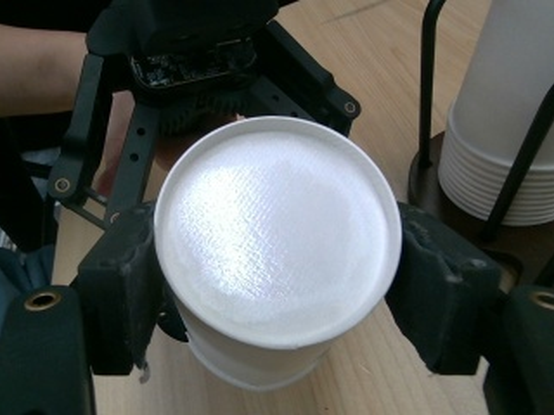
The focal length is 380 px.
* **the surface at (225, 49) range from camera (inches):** 5.6
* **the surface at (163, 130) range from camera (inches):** 5.6
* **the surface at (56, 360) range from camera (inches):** 2.0
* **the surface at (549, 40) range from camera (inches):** 6.0
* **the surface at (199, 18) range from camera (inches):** 4.5
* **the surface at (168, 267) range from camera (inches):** 3.1
